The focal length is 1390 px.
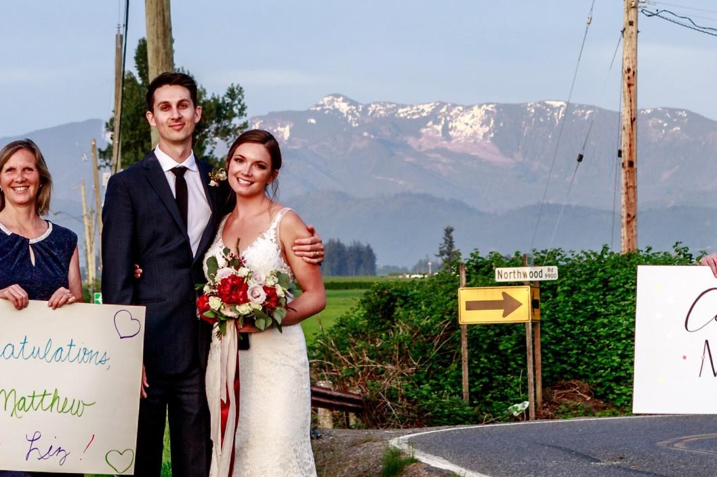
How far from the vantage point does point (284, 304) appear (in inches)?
238

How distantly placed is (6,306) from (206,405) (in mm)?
1001

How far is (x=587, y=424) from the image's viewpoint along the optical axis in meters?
19.9

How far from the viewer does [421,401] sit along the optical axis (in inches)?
902

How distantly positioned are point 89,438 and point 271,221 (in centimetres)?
128

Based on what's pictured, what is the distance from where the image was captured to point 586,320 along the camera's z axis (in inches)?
980

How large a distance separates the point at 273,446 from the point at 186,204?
3.95 feet

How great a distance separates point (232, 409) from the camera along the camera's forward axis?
6.03 m

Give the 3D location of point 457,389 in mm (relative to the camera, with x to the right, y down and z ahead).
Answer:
(1696, 2582, 23746)

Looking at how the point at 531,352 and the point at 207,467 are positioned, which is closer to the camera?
the point at 207,467

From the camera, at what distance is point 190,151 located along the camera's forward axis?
260 inches

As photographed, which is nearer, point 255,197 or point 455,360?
point 255,197

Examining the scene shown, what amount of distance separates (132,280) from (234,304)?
2.20ft

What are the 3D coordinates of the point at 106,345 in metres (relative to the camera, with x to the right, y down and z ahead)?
(-1.13, 0.48, 6.28)

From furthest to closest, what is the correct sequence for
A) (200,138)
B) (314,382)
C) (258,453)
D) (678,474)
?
(200,138), (314,382), (678,474), (258,453)

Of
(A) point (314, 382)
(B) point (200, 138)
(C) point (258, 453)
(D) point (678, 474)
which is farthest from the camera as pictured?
(B) point (200, 138)

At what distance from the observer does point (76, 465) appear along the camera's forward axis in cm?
629

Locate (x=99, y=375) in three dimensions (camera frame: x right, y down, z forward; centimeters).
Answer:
(-117, 62, 631)

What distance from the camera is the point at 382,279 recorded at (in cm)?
2583

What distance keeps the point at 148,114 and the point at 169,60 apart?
6803 mm

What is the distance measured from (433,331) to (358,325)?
1.29 metres

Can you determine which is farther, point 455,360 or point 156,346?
point 455,360

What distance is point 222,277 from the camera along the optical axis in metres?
5.98
